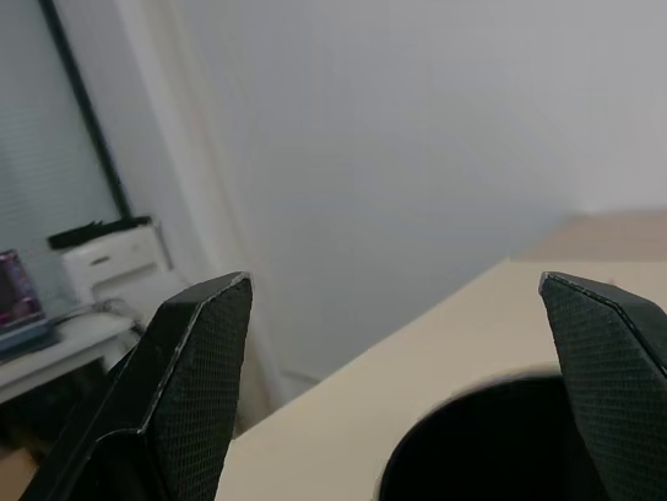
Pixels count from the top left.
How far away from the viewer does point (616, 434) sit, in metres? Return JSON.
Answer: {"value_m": 0.074}
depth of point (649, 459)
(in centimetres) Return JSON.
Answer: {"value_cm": 6.6}
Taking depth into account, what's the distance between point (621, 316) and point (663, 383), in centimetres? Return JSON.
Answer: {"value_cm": 1.3}
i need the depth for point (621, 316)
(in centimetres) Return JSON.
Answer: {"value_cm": 7.3}
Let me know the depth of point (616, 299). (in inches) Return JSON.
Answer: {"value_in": 3.0}
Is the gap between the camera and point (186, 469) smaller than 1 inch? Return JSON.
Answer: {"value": false}
